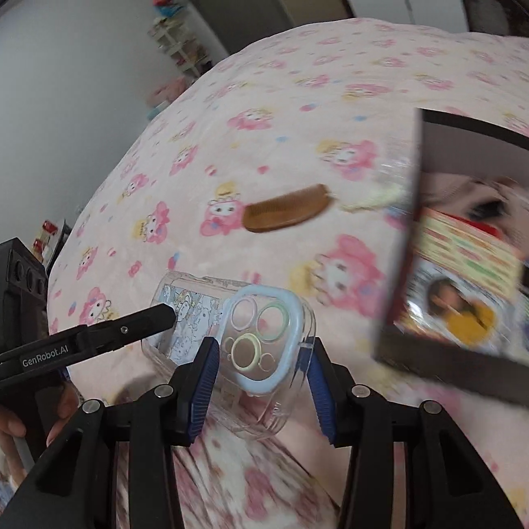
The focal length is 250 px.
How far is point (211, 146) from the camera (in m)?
0.426
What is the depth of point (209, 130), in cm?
44.2
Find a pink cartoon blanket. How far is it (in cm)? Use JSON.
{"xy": [307, 107], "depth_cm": 39.7}
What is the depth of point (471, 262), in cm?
15.4
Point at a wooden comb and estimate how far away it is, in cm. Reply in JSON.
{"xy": [294, 208], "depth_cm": 30.8}
